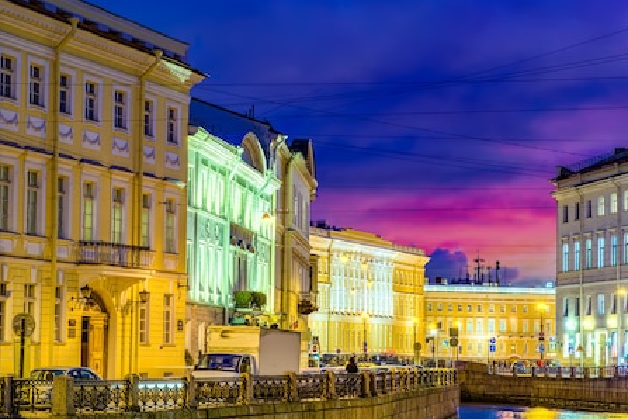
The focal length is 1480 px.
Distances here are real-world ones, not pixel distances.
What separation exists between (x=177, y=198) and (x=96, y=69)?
7425 millimetres

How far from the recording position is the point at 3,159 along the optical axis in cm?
4507

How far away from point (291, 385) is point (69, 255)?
41.4 feet

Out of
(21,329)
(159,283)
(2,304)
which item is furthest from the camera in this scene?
(159,283)

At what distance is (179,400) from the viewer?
3381 centimetres

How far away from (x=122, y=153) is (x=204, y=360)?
9.53 metres

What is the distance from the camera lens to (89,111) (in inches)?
1974

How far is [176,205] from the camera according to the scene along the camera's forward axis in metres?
55.6

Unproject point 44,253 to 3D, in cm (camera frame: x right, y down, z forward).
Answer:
(-858, 141, 4724)

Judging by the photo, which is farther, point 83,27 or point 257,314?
point 257,314

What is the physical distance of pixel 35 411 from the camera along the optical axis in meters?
30.1

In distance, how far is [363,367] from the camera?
259 feet

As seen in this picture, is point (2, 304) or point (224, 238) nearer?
point (2, 304)

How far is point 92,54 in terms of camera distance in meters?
49.7

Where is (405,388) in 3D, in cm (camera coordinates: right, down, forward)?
(329, 646, 5317)

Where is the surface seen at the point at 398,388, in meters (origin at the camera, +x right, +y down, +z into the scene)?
(2.94, 6.25, 51.43)

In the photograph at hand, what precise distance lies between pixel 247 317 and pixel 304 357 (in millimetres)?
4361

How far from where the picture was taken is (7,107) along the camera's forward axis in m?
45.2

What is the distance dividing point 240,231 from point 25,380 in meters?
41.1

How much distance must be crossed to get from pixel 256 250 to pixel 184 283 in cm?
1977

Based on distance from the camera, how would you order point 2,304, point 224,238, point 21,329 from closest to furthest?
point 21,329
point 2,304
point 224,238

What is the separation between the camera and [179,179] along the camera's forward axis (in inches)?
2195

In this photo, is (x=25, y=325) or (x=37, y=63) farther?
(x=37, y=63)
